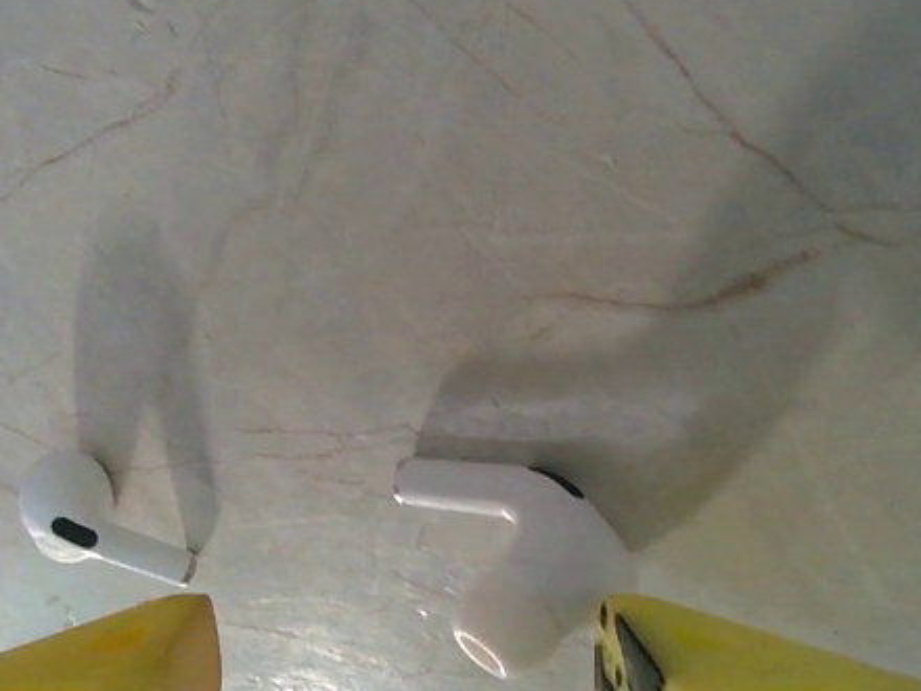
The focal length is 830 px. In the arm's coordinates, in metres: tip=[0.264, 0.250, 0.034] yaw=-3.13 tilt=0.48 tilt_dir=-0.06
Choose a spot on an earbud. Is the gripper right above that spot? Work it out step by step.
Earbud: pixel (566, 560)
Going straight down, the gripper lands at: (459, 558)
Offset right in the picture ≈ 0.014 m
Offset up in the picture ≈ 0.005 m
Picture right, in the arm's axes = (cos(yaw), sin(yaw)) = (cos(-3.13), sin(-3.13)) = (-1.000, -0.012)
Picture up, in the arm's axes = (-sin(yaw), cos(yaw)) = (0.012, -1.000)
Move = offset right × picture right + offset up × picture up = 0.014 × (-1.000, -0.012) + 0.005 × (0.012, -1.000) = (-0.014, -0.005) m
New position = tip + move = (0.264, 0.250) + (-0.014, -0.005) = (0.250, 0.245) m
Distance to move = √((-0.014)² + (-0.005)²) = 0.015 m
Lined up (within 0.02 m)? 0.015 < 0.02, so yes
